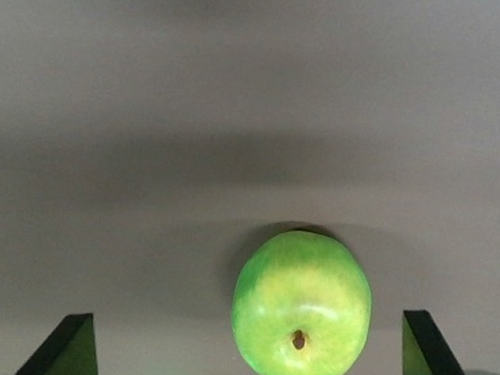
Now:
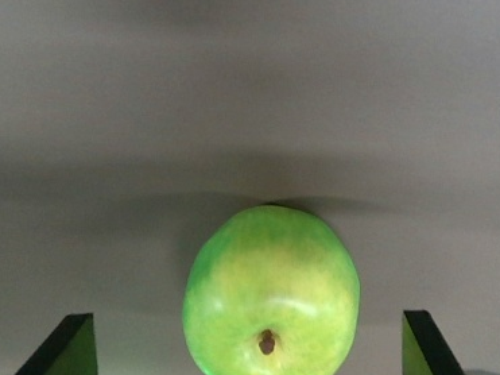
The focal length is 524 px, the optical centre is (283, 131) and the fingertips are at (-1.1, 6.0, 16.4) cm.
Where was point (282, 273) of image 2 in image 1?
[311, 286]
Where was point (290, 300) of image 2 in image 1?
[317, 307]
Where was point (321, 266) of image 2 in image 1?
[341, 280]
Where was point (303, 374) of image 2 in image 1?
[327, 365]
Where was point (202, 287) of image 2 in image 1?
[249, 296]
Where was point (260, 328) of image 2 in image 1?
[294, 328]
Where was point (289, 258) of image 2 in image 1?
[316, 274]
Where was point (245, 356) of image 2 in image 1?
[282, 351]
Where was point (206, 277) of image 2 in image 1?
[252, 288]
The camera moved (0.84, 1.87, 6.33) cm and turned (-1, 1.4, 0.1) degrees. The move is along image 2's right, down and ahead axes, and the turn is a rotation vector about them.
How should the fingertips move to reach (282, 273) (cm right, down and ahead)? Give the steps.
In image 1: (311, 286)
Lens distortion: small, but there's too little parallax to triangulate reliably
Depth ~ 21.3 cm
Right of the camera = (x - centre x) * depth / focal length = (282 - 283) * 21.3 / 524 = 0.0 cm
Down from the camera = (y - centre y) * depth / focal length = (273 - 131) * 21.3 / 524 = 5.8 cm
Offset = (right, down, depth) - fingertips = (0.0, 5.8, 21.3) - (-1.1, 6.0, 16.4) = (1.1, -0.2, 4.9) cm
Between the fingers? no
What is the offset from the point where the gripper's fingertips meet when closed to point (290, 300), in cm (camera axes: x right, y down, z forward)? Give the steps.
In image 1: (317, 307)
Lens distortion: small
With the camera's turn undone = (317, 307) rotated by (1, -1.4, -0.1) degrees = (304, 297)
Shift in x = 304 - 290 = 14 px
Pixels from centre = 304 - 283 = 21 px
Depth = (focal length * move right - pixels from centre * move ahead) / shift = (524 * 0.84 - 21 * 6.33) / 14 = (440.16 - 132.93) / 14 = 307.23 / 14 = 21.9 cm
Right of the camera = (x - centre x) * depth / focal length = (290 - 283) * 21.9 / 524 = 0.3 cm
Down from the camera = (y - centre y) * depth / focal length = (300 - 131) * 21.9 / 524 = 7.1 cm
Offset = (right, down, depth) - fingertips = (0.3, 7.1, 21.9) - (-1.1, 6.0, 16.4) = (1.4, 1.1, 5.5) cm
Between the fingers? no
